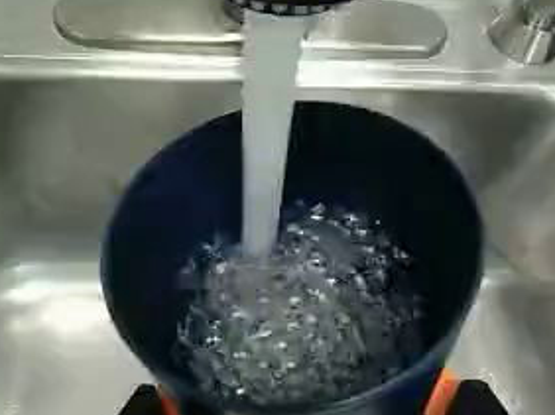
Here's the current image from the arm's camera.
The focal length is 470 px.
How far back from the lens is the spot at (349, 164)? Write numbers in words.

One hundred thirty-eight millimetres

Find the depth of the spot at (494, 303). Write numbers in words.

Four hundred thirty-four millimetres

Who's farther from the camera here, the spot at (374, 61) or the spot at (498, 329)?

The spot at (498, 329)

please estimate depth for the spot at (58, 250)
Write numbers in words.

Four hundred fourteen millimetres

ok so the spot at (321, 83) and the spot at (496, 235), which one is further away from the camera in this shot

The spot at (496, 235)

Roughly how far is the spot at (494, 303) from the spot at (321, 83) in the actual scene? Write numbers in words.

Two hundred seventy-four millimetres

